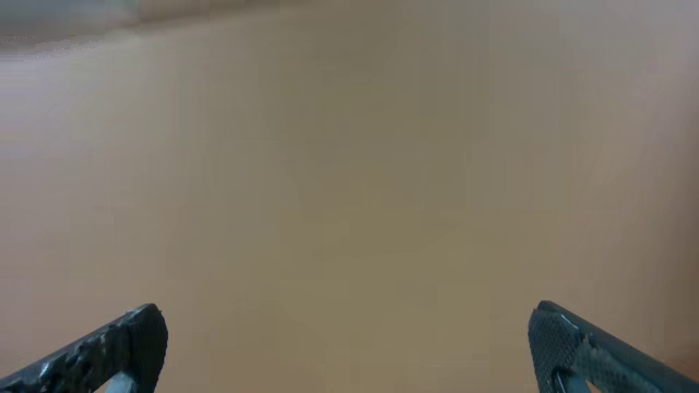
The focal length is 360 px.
What is the depth separation between the spot at (x=547, y=323) and the spot at (x=182, y=57), the farther of the two?
About 409 millimeters
depth of the spot at (x=658, y=210)
About 619 millimeters
Estimate the distance from the camera to the spot at (x=581, y=238).
About 605 millimeters
